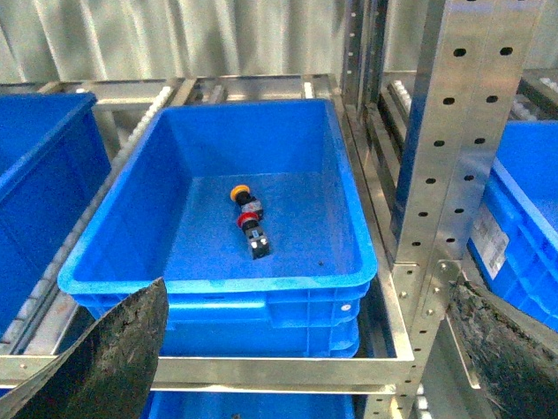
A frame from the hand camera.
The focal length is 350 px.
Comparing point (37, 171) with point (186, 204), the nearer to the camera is point (37, 171).
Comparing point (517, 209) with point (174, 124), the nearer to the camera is point (517, 209).
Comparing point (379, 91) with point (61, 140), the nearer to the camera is point (61, 140).
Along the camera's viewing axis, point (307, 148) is 28.4 inches out.
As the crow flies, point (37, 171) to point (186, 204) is 9.9 inches.
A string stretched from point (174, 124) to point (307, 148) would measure 10.7 inches.
